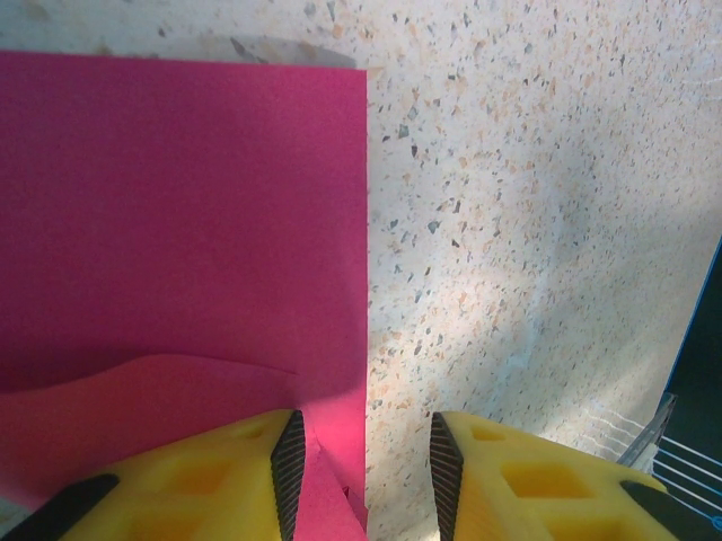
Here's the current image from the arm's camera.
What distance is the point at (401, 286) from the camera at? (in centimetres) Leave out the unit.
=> 10.8
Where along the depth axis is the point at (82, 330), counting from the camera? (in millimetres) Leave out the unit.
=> 59
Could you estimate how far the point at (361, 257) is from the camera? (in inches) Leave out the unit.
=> 3.6
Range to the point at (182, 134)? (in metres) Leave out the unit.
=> 0.060
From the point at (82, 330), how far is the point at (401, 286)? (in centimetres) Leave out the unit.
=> 6.8
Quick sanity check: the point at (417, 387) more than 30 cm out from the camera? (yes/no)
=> no
